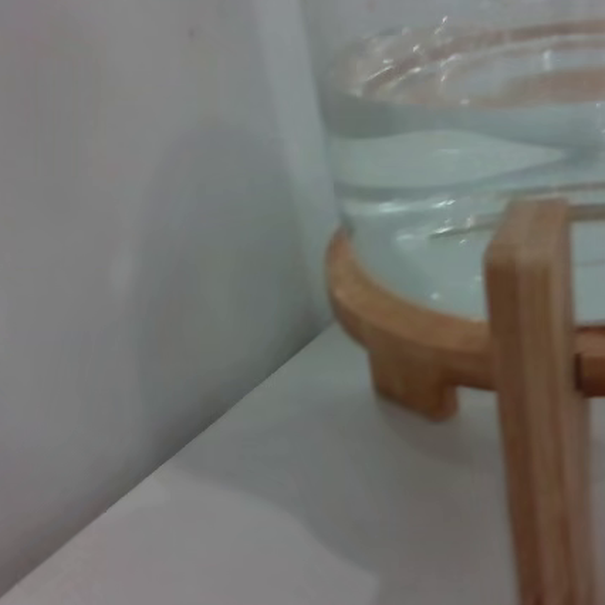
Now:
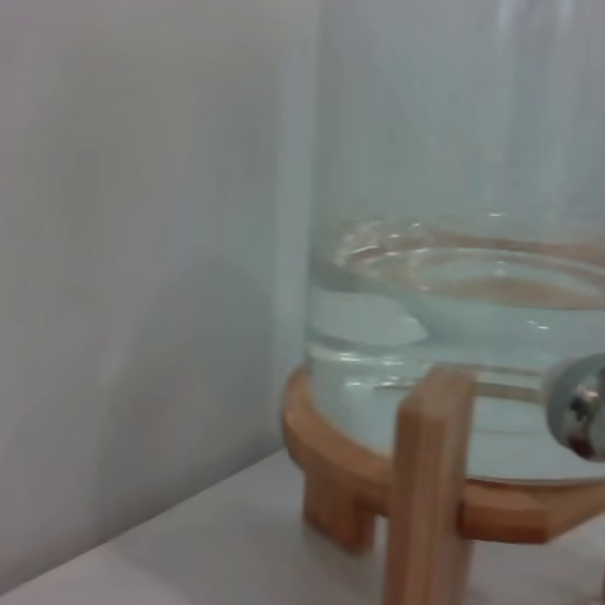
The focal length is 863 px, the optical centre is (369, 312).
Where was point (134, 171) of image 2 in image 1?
[87, 38]
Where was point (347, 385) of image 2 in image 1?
[397, 241]
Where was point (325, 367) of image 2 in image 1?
[368, 224]
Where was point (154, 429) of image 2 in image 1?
[189, 333]
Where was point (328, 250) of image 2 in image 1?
[340, 81]
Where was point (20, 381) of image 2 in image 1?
[24, 313]
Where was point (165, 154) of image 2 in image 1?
[119, 9]
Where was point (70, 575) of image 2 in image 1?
[139, 507]
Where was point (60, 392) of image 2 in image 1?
[73, 316]
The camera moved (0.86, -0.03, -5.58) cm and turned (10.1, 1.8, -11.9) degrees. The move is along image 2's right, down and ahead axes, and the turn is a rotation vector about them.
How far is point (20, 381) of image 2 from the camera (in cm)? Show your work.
In image 1: (24, 313)
Lens distortion: small
Corrected for the turn = (24, 313) rotated by (-10.1, -1.8, 11.9) degrees = (-19, 390)
Parallax in x = -19 - 20 = -39 px
Pixels from centre = -19 - 369 = -388 px
Depth = (focal length × move right - pixels from centre × move ahead) / parallax = (863 × 0.86 - (-388) × (-5.58)) / (-39) = (742.18 - 2165.04) / (-39) = -1422.86 / (-39) = 36.5 cm
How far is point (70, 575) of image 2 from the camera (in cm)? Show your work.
In image 1: (139, 507)
Lens distortion: small
Corrected for the turn = (139, 507) rotated by (-10.1, -1.8, 11.9) degrees = (43, 618)
Parallax in y = 618 - 575 = 43 px
Pixels from centre = 618 - 312 = 306 px
Depth = (focal length × move down - pixels from centre × move ahead) / parallax = (863 × (-0.03) - 306 × (-5.58)) / 43 = (-25.89 - (-1707.48)) / 43 = 1681.59 / 43 = 39.1 cm
